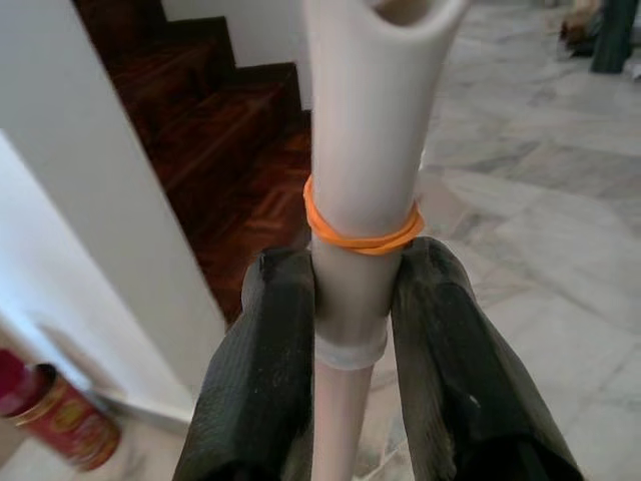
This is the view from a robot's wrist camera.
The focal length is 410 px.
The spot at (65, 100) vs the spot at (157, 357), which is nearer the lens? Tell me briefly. That's the spot at (65, 100).
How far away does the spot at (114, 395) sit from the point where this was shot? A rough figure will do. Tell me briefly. Its depth is about 0.86 metres.
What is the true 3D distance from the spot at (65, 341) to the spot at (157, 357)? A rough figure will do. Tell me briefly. The distance is about 0.24 metres.
